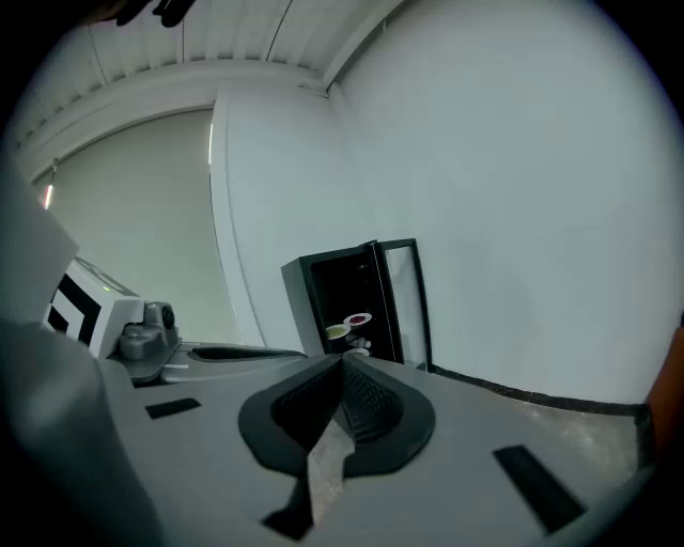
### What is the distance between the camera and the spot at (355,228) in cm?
116.9 cm

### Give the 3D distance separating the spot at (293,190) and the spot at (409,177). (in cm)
73.7 cm

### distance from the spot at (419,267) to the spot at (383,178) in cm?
66.5 cm

